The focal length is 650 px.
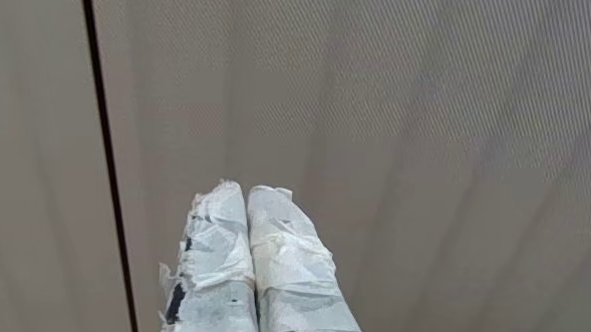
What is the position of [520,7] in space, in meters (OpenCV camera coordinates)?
(0.092, -0.065, 0.300)

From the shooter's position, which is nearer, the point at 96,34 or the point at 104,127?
the point at 96,34

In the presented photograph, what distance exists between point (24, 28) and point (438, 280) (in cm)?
29.3

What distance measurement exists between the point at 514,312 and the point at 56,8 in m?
0.354

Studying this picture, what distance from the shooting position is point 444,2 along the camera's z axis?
0.968ft

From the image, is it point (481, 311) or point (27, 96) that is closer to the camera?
point (27, 96)

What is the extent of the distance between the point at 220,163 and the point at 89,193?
0.079m

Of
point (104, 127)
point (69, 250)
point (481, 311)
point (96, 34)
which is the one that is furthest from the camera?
point (481, 311)

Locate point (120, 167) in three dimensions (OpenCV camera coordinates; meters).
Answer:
(-0.096, 0.000, 0.348)

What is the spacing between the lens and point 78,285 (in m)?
0.421

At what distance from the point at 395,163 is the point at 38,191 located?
0.654ft

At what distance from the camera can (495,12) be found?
0.984 feet

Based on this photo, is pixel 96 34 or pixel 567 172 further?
pixel 567 172

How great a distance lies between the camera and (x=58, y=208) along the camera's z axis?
1.209 feet

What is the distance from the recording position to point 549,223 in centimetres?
39.8

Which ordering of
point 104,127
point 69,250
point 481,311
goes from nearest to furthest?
point 104,127, point 69,250, point 481,311

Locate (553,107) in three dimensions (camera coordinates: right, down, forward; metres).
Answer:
(0.121, -0.026, 0.339)

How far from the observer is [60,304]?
43.8 centimetres

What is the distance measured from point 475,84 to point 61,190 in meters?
0.224

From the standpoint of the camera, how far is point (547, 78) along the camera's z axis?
0.326 metres

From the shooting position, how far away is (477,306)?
456 mm

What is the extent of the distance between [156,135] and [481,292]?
24.3 cm

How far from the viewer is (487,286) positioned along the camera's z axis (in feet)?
1.443
